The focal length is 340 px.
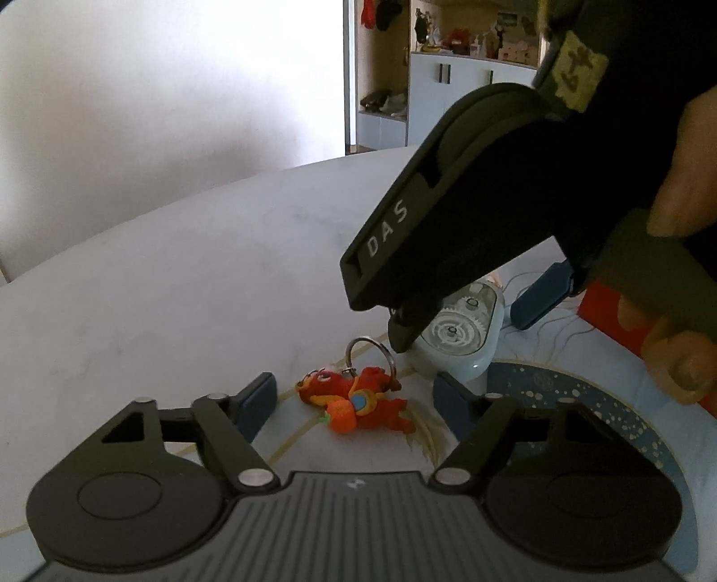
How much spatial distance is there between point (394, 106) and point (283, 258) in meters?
2.581

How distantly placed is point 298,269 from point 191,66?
85.1 centimetres

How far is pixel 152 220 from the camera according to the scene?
1.022 ft

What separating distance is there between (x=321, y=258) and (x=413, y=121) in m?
2.346

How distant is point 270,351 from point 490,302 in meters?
0.130

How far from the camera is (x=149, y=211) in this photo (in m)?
0.807

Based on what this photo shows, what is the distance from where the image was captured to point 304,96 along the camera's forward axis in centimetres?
93.1

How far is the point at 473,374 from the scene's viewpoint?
16.0cm

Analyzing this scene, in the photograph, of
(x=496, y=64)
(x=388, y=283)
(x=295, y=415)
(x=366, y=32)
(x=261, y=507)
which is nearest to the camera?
(x=261, y=507)

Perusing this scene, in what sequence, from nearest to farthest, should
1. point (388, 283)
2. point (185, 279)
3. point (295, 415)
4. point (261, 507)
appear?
point (261, 507) → point (388, 283) → point (295, 415) → point (185, 279)

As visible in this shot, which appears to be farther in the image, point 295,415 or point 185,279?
point 185,279

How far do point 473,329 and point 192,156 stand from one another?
948 mm

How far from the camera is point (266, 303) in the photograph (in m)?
0.218

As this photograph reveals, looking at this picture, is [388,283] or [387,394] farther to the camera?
[387,394]

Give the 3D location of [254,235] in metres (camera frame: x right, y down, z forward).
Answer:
(-0.091, -0.061, 0.283)

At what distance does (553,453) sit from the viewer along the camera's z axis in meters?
0.062

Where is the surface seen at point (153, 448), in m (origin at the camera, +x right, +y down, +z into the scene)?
(-0.047, 0.033, 0.062)

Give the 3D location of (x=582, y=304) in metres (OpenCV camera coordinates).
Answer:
(0.162, -0.001, 0.204)

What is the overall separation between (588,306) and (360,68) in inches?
112.55

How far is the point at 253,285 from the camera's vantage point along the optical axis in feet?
0.760

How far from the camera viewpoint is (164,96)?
2.166ft

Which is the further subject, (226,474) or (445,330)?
(445,330)

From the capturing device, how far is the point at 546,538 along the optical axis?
39 mm
